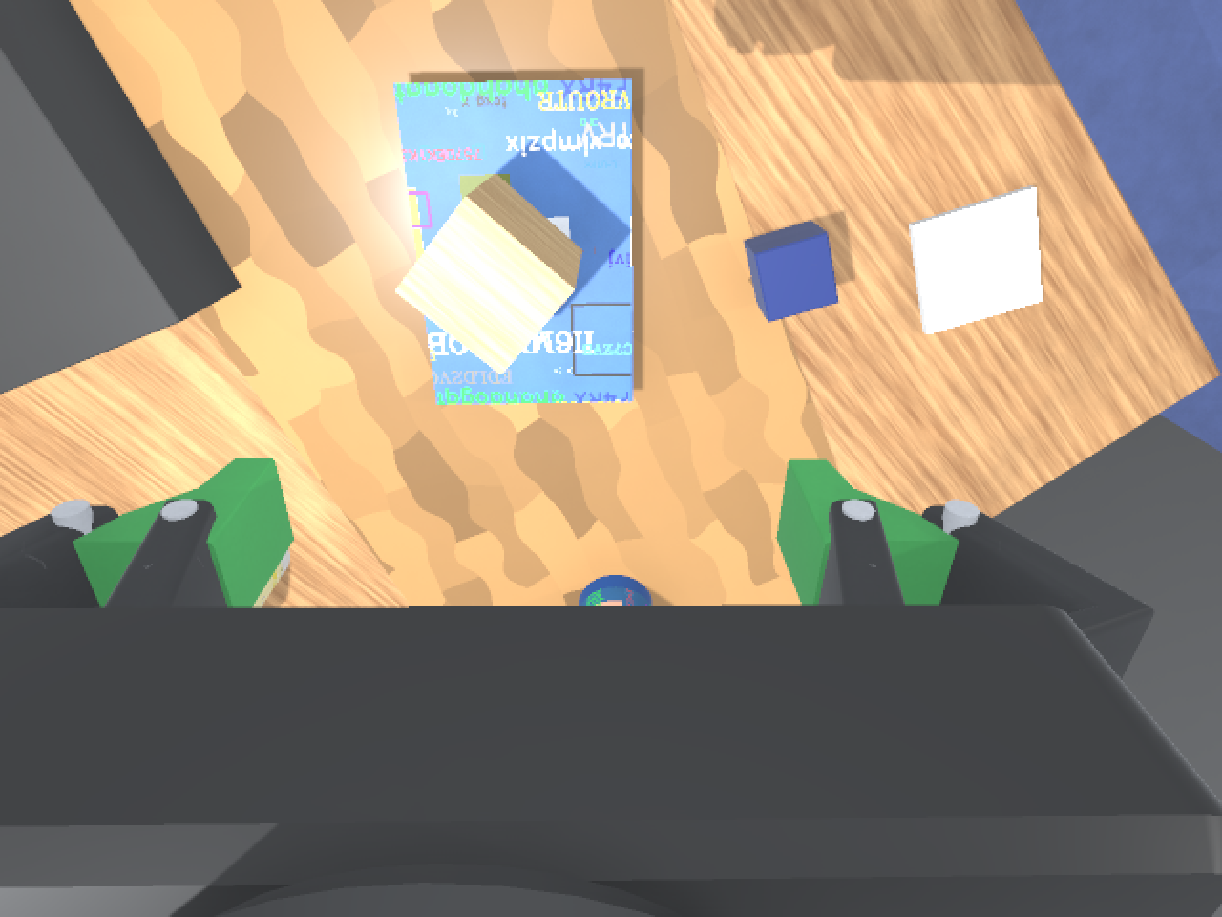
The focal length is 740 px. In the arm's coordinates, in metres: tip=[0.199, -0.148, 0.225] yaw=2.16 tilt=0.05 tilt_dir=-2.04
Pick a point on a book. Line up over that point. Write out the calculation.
Book: pixel (568, 186)
Going straight down, the gripper lands at: (591, 208)
Offset right in the image ≈ -0.014 m
Offset up in the image ≈ 0.012 m
Image right, in the arm's axes = (cos(yaw), sin(yaw)) = (cos(2.16), sin(2.16)) = (-0.556, 0.831)
Image up, in the arm's axes = (-sin(yaw), cos(yaw)) = (-0.831, -0.556)
Move = offset right * image right + offset up * image up = -0.014 * (-0.556, 0.831) + 0.012 * (-0.831, -0.556) = (-0.002, -0.018) m
Target = tip + move = (0.199, -0.148) + (-0.002, -0.018) = (0.197, -0.166) m
Distance to move = sqrt((-0.002)^2 + (-0.018)^2) = 0.018 m
Lined up already (within 0.02 m)? 0.018 < 0.02, so yes
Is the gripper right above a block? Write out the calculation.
Block: pixel (493, 274)
Going straight down, the gripper lands at: (591, 208)
Offset right in the image ≈ -0.044 m
Offset up in the image ≈ -0.017 m
Image right, in the arm's axes = (cos(yaw), sin(yaw)) = (cos(2.16), sin(2.16)) = (-0.556, 0.831)
Image up, in the arm's axes = (-sin(yaw), cos(yaw)) = (-0.831, -0.556)
Move = offset right * image right + offset up * image up = -0.044 * (-0.556, 0.831) + (-0.017) * (-0.831, -0.556) = (0.039, -0.027) m
Target = tip + move = (0.199, -0.148) + (0.039, -0.027) = (0.238, -0.175) m
Distance to move = sqrt(0.039^2 + (-0.027)^2) = 0.047 m
Lined up (within 0.02 m)? 0.047 >= 0.02, so no
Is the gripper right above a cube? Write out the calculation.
Cube: pixel (791, 270)
Going straight down, the gripper lands at: (591, 208)
Offset right in the image ≈ 0.112 m
Offset up in the image ≈ -0.028 m
Image right, in the arm's axes = (cos(yaw), sin(yaw)) = (cos(2.16), sin(2.16)) = (-0.556, 0.831)
Image up, in the arm's axes = (-sin(yaw), cos(yaw)) = (-0.831, -0.556)
Move = offset right * image right + offset up * image up = 0.112 * (-0.556, 0.831) + (-0.028) * (-0.831, -0.556) = (-0.039, 0.109) m
Target = tip + move = (0.199, -0.148) + (-0.039, 0.109) = (0.160, -0.039) m
Distance to move = sqrt((-0.039)^2 + 0.109^2) = 0.116 m
Lined up (within 0.02 m)? 0.116 >= 0.02, so no
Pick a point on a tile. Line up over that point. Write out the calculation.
Tile: pixel (976, 260)
Going straight down, the gripper lands at: (591, 208)
Offset right in the image ≈ 0.232 m
Offset up in the image ≈ -0.029 m
Image right, in the arm's axes = (cos(yaw), sin(yaw)) = (cos(2.16), sin(2.16)) = (-0.556, 0.831)
Image up, in the arm's axes = (-sin(yaw), cos(yaw)) = (-0.831, -0.556)
Move = offset right * image right + offset up * image up = 0.232 * (-0.556, 0.831) + (-0.029) * (-0.831, -0.556) = (-0.105, 0.209) m
Target = tip + move = (0.199, -0.148) + (-0.105, 0.209) = (0.094, 0.061) m
Distance to move = sqrt((-0.105)^2 + 0.209^2) = 0.234 m
Lined up already (within 0.02 m)? 0.234 >= 0.02, so no
